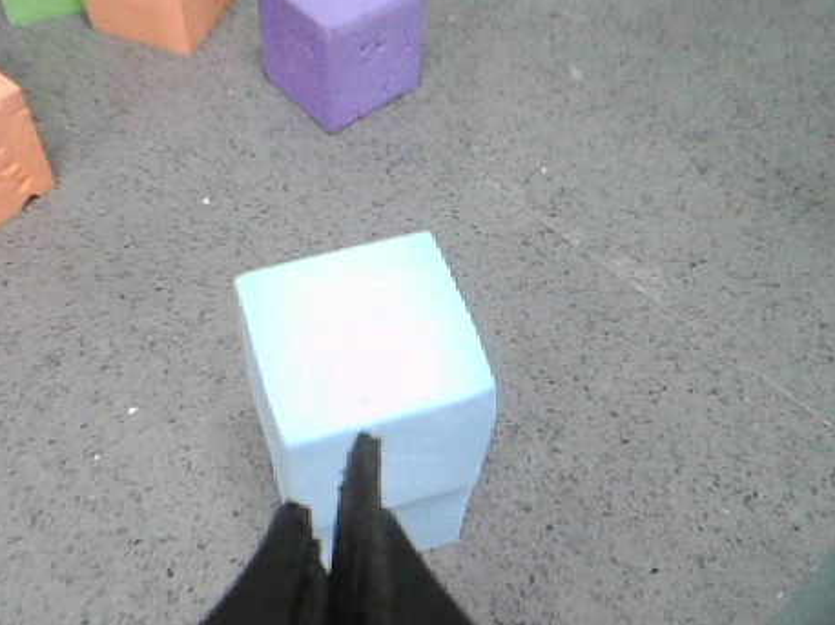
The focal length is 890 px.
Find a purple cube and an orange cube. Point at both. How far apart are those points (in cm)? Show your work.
Purple cube: at (340, 30), depth ≈ 41.0 cm
Orange cube: at (163, 8), depth ≈ 47.0 cm
Offset in the image plane ≈ 9.9 cm
Depth offset = 47.0 - 41.0 = 6.0 cm
Total distance = √(offset in the image plane² + depth offset²) = √(9.9² + 6.0²) = 11.6 cm
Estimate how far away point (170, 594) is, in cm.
32.4
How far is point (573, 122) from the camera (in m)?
0.46
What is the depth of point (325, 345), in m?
0.24
